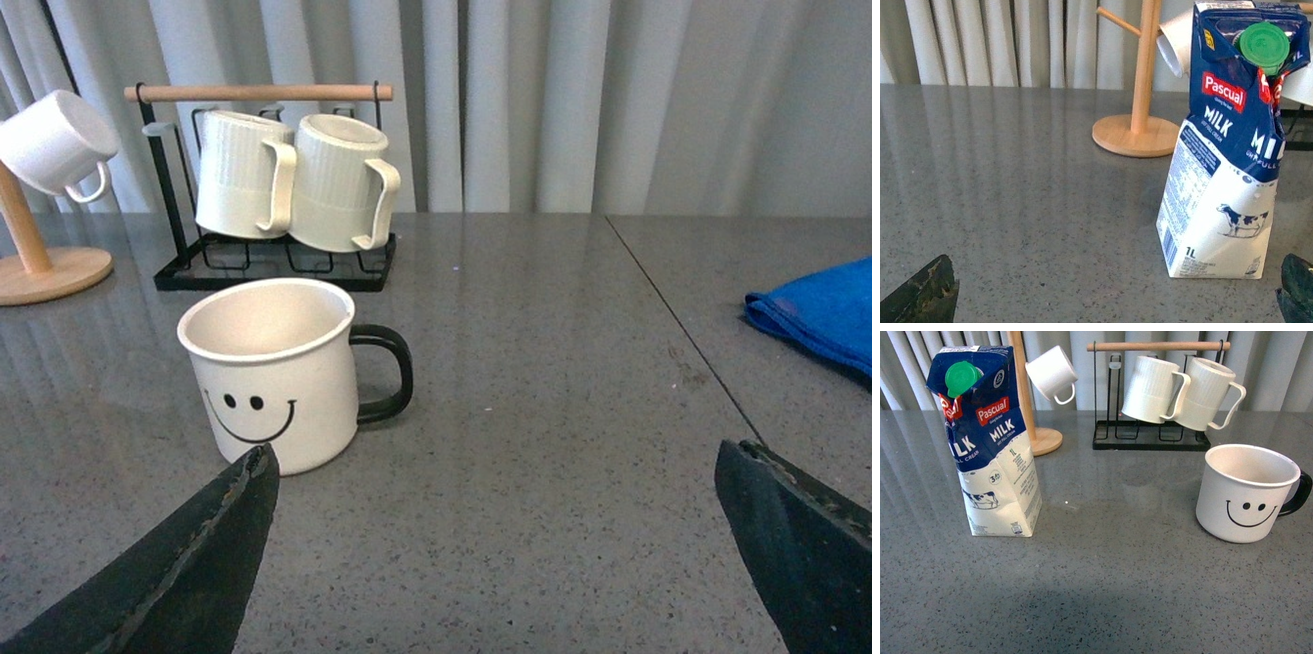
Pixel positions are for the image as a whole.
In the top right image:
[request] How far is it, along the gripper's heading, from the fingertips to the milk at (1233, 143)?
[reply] 151 mm
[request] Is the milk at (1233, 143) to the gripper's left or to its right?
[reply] right
